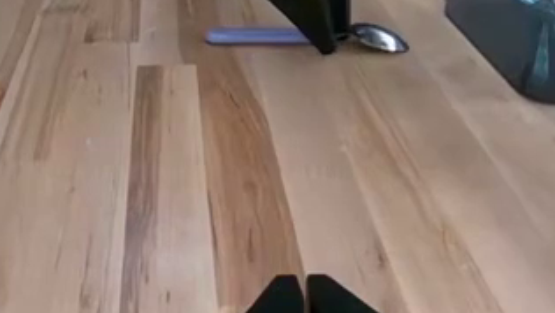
is pixel (225,55) closer than 20cm to the camera
True or false?
False
What's the distance to pixel (413,87) from the camera position? Answer in centimeters. Round it.
Around 43cm
How far away from the viewer does pixel (338,39) sit? Answer in centimeters. Round it.
Around 48cm
At what distance from the camera does pixel (531,104) appear? Answer in centimeters. Round it.
Around 42cm
Estimate the camera's range to pixel (262,185). Answer in centimeters. Round it.
Around 33cm
How far is pixel (157,278) from where the picture was taken? Answer in centimeters. Round it.
Around 26cm
Distance between pixel (429,282) and pixel (413,87) please
Answer in centimeters. Round it.
Around 19cm
How much distance lies between pixel (225,55) and pixel (157,278), point to point? Answer in centimeters. Round it.
Around 23cm
